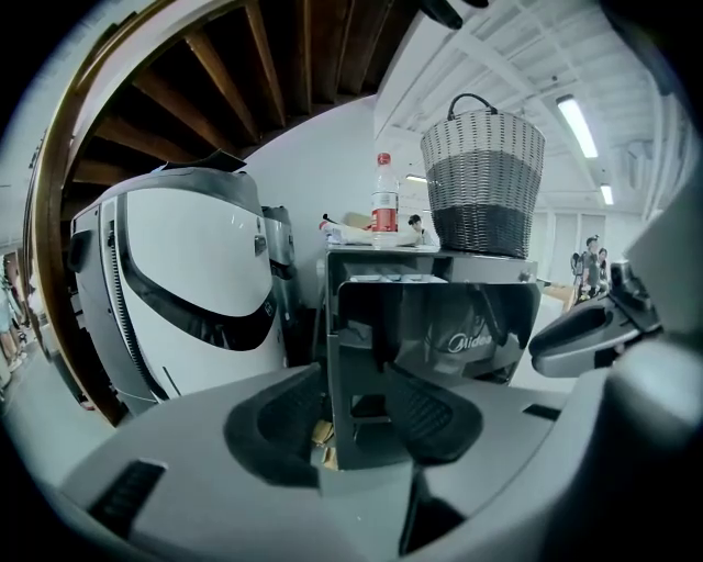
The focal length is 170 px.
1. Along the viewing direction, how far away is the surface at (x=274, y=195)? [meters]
Its depth is about 1.370 m.
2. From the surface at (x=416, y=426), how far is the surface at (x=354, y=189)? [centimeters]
Around 176.4 cm.
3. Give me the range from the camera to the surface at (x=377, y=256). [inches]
Approximately 9.8 in.
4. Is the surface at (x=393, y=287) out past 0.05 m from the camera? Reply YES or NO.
YES.
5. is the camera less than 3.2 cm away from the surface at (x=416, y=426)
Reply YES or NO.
NO.
